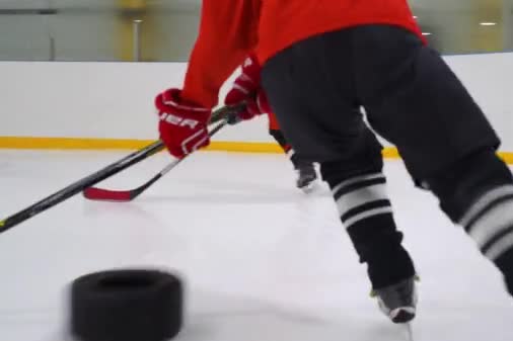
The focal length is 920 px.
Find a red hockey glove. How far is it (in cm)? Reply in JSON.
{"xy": [248, 91], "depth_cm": 303.2}
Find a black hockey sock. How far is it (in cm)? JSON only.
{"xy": [511, 238], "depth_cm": 202.7}
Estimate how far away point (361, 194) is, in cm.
263.8
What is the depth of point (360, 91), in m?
2.221
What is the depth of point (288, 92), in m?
2.324
